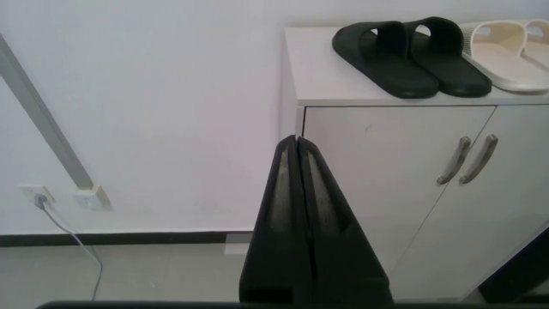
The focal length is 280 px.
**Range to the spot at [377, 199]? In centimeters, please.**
44.9

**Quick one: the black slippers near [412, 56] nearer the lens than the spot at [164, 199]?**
yes

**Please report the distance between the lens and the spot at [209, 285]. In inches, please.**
34.9

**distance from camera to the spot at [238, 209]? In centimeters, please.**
88.0

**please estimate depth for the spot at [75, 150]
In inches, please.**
27.8

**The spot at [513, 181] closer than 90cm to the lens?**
yes

